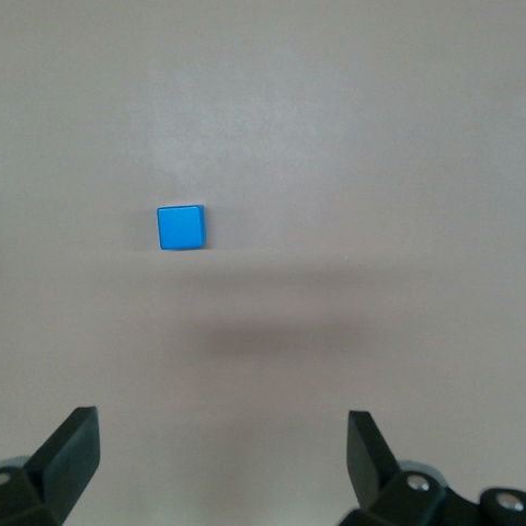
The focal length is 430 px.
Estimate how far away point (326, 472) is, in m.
0.609
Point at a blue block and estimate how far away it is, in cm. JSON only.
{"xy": [182, 224], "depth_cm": 50.0}
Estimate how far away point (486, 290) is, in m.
0.562
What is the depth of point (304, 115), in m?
0.524
